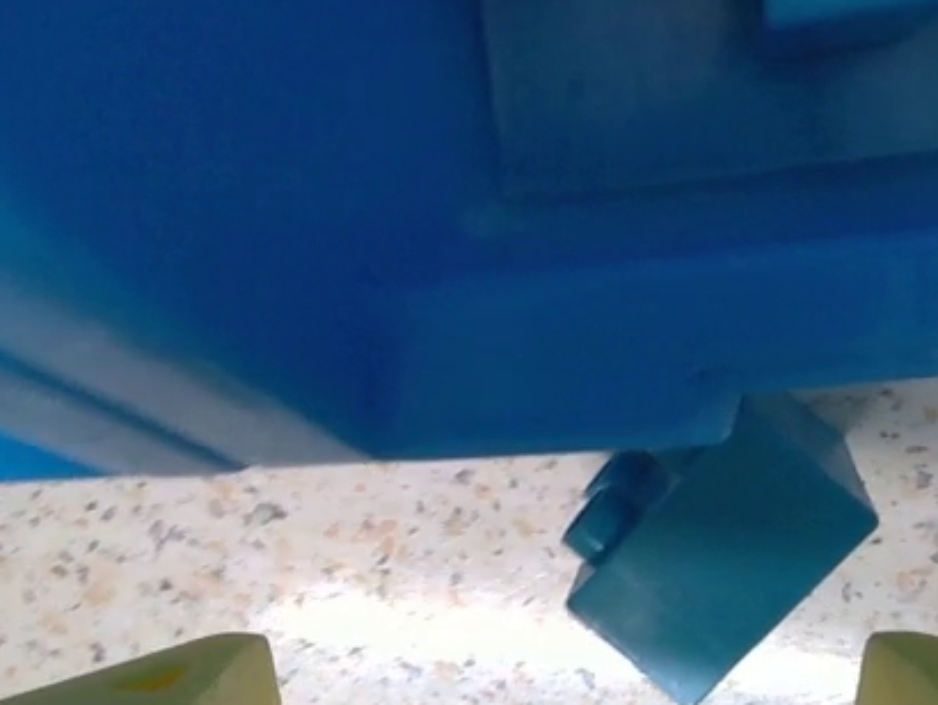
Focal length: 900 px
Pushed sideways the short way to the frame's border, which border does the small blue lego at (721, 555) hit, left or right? right
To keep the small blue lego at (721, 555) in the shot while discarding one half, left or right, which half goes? left
